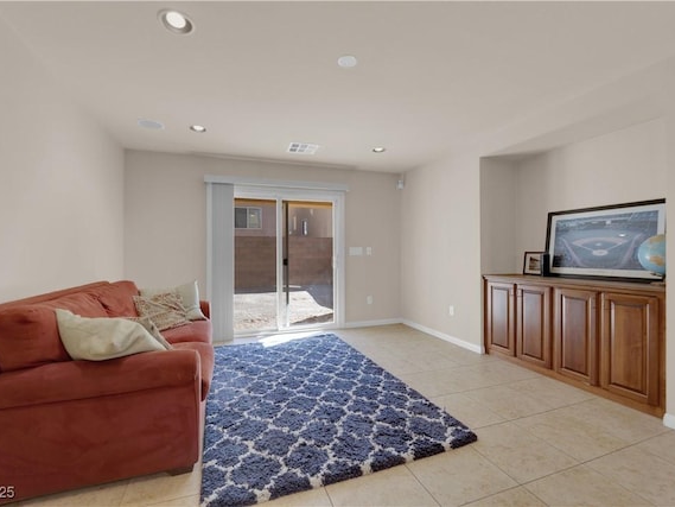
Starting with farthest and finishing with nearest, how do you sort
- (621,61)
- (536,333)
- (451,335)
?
1. (451,335)
2. (536,333)
3. (621,61)

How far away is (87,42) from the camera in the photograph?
1.80 metres

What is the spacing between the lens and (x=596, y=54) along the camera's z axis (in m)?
2.04

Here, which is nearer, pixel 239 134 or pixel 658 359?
pixel 658 359

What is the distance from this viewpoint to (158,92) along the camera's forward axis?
93.9 inches

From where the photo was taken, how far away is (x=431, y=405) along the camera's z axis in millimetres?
2361

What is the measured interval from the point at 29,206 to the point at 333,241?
342 centimetres

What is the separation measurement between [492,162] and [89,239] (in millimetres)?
4236

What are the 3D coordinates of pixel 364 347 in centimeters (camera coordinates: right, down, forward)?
(33, 115, 380)

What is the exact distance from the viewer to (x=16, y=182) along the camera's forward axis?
173 cm

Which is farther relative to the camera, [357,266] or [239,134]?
[357,266]

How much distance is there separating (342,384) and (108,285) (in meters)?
2.17

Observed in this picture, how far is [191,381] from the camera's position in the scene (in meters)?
1.55

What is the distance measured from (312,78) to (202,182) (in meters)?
2.38

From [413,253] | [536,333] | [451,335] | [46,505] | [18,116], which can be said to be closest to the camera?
[46,505]

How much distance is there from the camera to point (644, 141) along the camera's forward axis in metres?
2.67

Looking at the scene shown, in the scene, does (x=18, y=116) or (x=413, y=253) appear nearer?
(x=18, y=116)

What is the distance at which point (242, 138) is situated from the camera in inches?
133

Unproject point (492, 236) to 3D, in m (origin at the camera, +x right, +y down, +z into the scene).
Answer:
(1.80, -0.19, 3.65)

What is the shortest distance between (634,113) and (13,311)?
13.3 feet

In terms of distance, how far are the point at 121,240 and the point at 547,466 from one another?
4.37 metres

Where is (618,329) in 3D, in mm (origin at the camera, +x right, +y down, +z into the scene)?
(2163, 586, 2458)

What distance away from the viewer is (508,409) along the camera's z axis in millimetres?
2355
